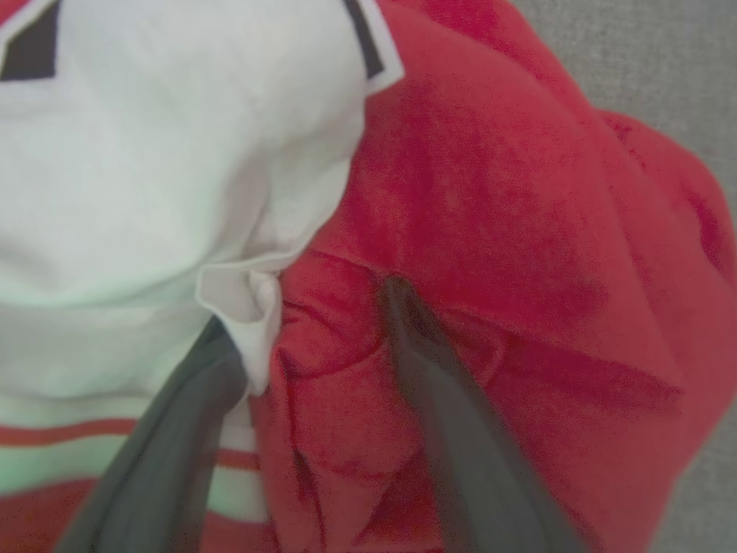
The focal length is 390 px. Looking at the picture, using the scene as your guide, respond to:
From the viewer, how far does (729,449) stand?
0.102m

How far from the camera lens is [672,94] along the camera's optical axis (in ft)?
0.338

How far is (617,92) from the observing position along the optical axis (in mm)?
103

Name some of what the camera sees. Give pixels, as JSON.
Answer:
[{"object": "garment", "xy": [503, 187]}]

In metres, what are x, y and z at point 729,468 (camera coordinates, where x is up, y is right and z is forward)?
(-0.049, 0.092, 0.102)

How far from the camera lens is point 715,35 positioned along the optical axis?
0.104 metres

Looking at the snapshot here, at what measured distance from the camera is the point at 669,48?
0.104 metres

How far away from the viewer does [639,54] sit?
0.339 ft

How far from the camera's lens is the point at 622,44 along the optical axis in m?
0.103

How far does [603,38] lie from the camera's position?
103 millimetres

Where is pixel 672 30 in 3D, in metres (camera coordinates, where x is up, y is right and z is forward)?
(0.066, 0.082, 0.104)
